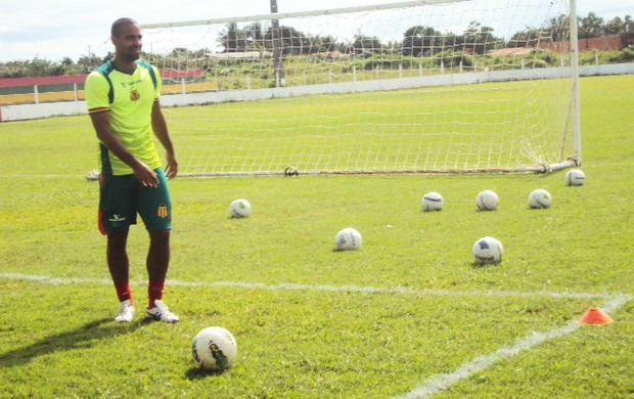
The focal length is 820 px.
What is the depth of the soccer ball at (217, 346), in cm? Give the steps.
Edge pixels: (191, 348), (237, 348)
Actual size ≈ 29.5 cm
Apparent size = 237 - 191 = 46 px
Depth = focal length · actual size / apparent size = 820 · 29.5 / 46 = 525.9 cm
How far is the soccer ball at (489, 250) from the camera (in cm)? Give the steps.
Edge pixels: (471, 250), (503, 250)
Actual size ≈ 29.8 cm
Apparent size = 503 - 471 = 32 px
Depth = focal length · actual size / apparent size = 820 · 29.8 / 32 = 763.6 cm
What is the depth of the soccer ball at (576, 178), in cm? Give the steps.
Edge pixels: (564, 177), (585, 177)
Actual size ≈ 31.1 cm
Apparent size = 585 - 564 = 21 px
Depth = focal length · actual size / apparent size = 820 · 31.1 / 21 = 1214.4 cm
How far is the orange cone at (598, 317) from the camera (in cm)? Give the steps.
Edge pixels: (578, 320), (613, 320)
Actual size ≈ 23.5 cm
Apparent size = 613 - 578 = 35 px
Depth = focal length · actual size / apparent size = 820 · 23.5 / 35 = 550.6 cm
